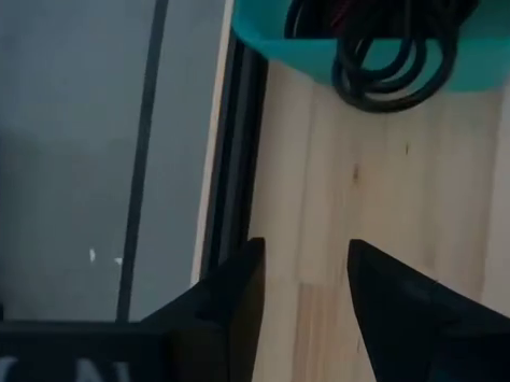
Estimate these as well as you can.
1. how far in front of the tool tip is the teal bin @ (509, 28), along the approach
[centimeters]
approx. 7.5 centimeters
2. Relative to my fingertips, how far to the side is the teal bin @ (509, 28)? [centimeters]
9.2 centimeters right
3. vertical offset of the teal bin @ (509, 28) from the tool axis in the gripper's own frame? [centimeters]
7.4 centimeters up
